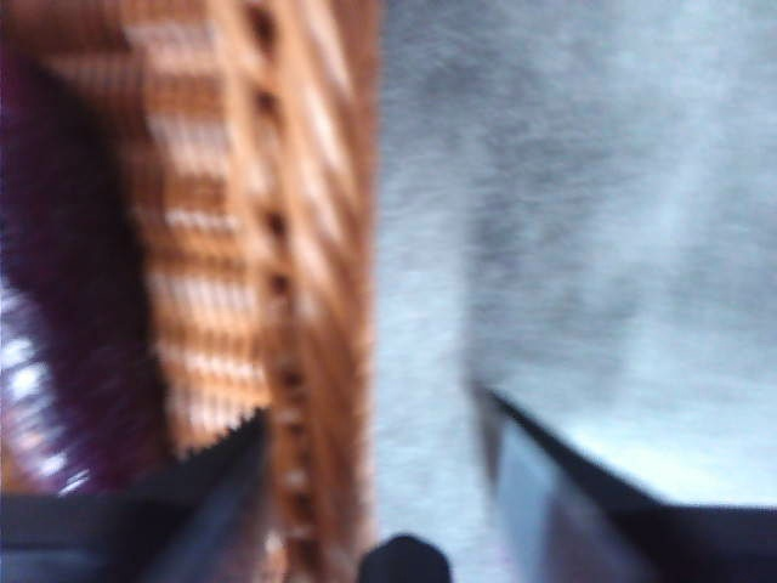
> Suppose the picture were reflected as in a mirror. Where would the purple eggplant seen at (85, 430) sit relative to the gripper, left or right?
right
> If a marble started at the purple eggplant seen at (85, 430) and rolled straight toward the left edge of the photo, would it cross the photo's centre line?
no
